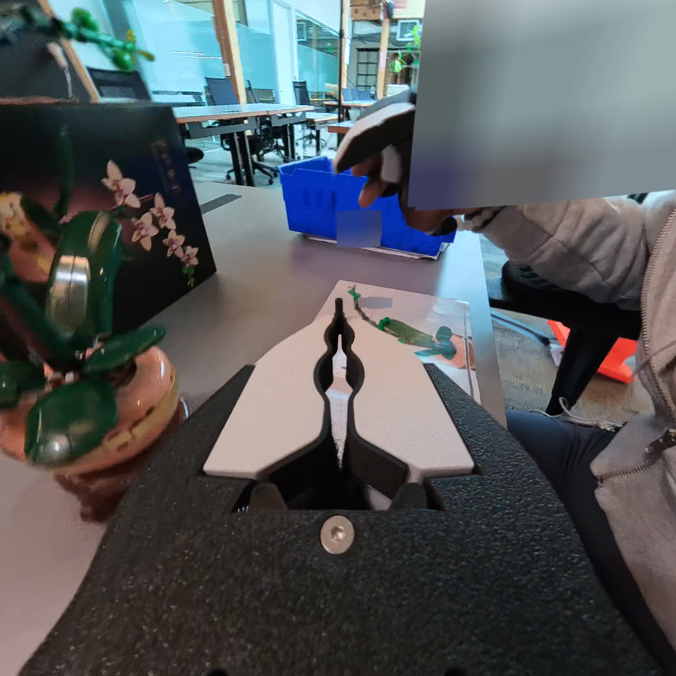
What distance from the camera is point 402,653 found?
3.8cm

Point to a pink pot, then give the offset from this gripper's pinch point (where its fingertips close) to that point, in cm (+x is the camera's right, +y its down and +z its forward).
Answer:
[139,395], offset (-10.8, 4.0, 1.0)

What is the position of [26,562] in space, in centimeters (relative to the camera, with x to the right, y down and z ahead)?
(-16.9, 12.1, 15.3)

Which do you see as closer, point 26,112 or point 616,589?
point 26,112

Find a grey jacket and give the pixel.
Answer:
(585, 256)

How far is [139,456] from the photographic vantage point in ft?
0.568

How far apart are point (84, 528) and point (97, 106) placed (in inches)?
12.08

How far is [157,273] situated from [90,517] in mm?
240

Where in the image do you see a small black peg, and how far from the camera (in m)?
[338, 306], 0.131 m

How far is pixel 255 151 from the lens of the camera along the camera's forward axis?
10.657ft

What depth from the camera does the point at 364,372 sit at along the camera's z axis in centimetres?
9.2

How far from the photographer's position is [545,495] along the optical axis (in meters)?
0.059

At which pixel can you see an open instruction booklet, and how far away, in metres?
[420, 321], 0.334 metres

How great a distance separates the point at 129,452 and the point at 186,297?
0.246 metres

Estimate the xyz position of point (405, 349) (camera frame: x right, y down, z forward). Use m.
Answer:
(0.024, 0.004, 0.103)

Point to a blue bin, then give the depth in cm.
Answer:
[318,205], 46.4 cm

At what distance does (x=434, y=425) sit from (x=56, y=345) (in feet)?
0.577

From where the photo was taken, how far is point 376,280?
40.7cm

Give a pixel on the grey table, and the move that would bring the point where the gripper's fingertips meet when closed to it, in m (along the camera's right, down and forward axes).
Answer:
[256, 274], offset (-0.119, -0.083, 0.267)

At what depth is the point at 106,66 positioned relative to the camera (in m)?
3.764

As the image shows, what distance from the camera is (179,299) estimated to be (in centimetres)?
35.4

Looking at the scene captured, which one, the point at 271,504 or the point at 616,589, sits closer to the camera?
the point at 271,504

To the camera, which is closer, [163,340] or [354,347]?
[354,347]
